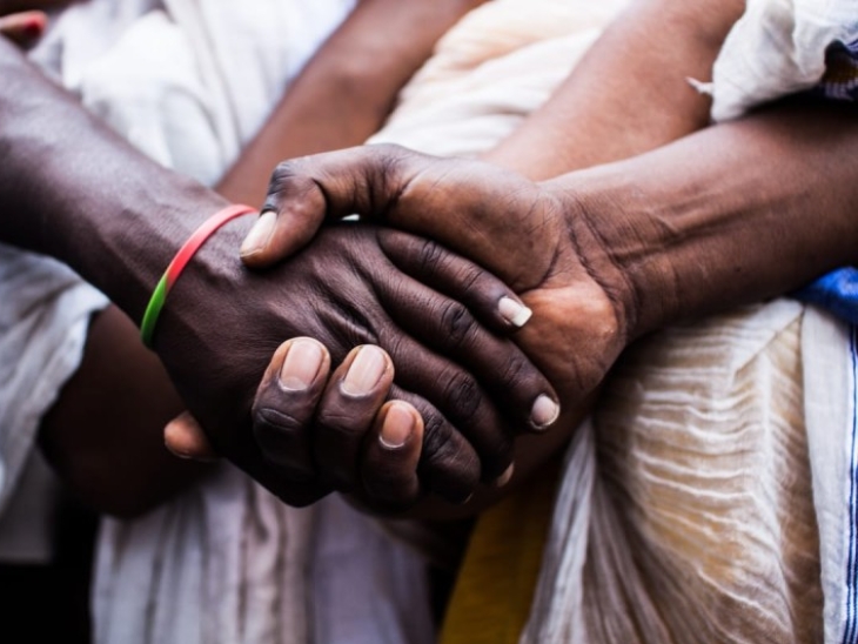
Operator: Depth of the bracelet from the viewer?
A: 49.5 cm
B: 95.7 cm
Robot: A
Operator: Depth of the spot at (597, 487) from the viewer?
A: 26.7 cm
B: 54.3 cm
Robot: B
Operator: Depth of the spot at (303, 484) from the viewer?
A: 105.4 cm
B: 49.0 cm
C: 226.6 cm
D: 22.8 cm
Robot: B
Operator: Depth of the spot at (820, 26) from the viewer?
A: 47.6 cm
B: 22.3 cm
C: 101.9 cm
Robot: A
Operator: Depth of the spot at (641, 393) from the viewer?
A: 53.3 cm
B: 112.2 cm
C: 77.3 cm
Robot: A
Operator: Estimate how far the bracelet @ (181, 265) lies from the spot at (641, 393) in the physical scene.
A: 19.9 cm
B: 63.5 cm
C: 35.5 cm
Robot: A
